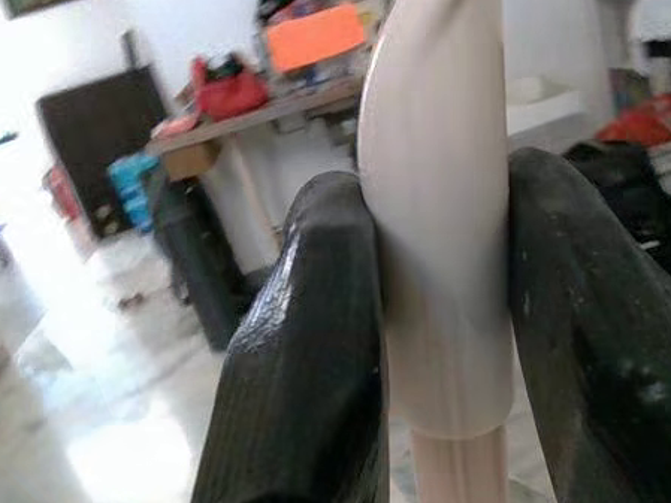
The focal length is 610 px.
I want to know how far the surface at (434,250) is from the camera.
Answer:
Depth: 82 millimeters.
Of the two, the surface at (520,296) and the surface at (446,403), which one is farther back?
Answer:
The surface at (446,403).
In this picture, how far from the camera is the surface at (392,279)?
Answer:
About 87 millimeters from the camera.
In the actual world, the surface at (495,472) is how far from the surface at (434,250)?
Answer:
58 millimeters
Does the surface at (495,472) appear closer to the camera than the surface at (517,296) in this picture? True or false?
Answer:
false
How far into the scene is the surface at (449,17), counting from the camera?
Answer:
Close to 68 millimeters.
